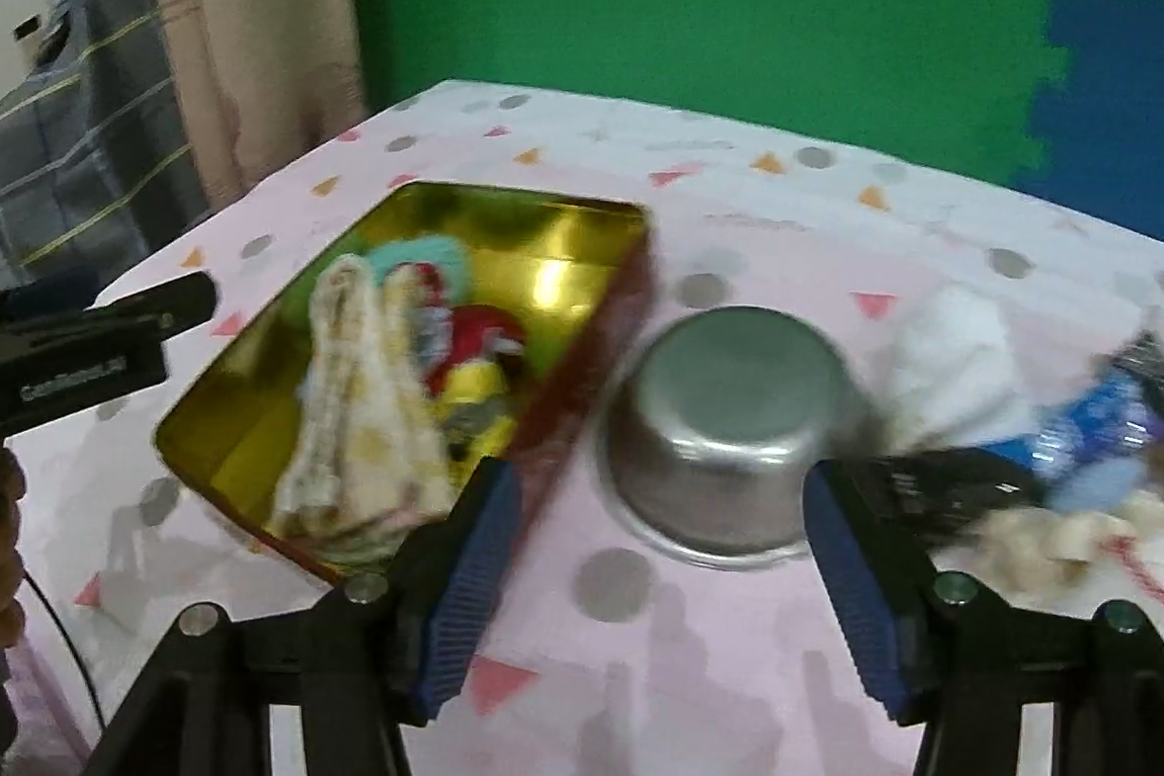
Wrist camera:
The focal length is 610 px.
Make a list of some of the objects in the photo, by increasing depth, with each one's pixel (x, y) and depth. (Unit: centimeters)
1. beige cloth: [369, 465], 20.6 cm
2. upside-down metal bowl: [710, 440], 21.8 cm
3. white cloth: [954, 379], 22.1 cm
4. teal cloth: [448, 254], 34.3 cm
5. gold box: [578, 274], 35.5 cm

